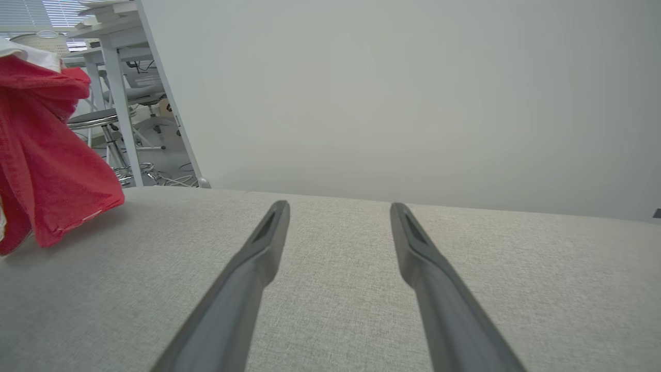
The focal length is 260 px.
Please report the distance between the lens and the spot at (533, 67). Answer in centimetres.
about 40.6 cm
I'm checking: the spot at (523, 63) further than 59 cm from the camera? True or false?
false
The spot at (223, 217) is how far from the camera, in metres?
about 0.383 m
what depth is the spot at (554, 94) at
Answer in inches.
about 16.2 in
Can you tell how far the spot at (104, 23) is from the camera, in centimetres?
about 79.9 cm
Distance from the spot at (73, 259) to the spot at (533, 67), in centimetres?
about 75.0 cm
